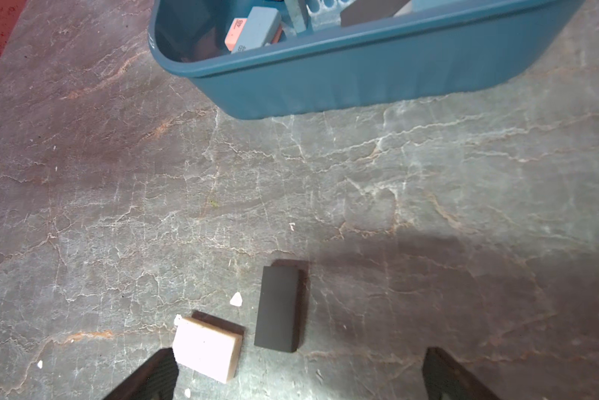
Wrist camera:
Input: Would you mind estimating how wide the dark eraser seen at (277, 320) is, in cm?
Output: about 2.5 centimetres
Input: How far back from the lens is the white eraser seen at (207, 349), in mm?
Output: about 158 millimetres
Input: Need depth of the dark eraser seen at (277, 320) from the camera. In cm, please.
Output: about 14.9 centimetres
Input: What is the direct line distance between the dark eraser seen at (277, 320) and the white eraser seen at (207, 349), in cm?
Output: about 5.0 centimetres
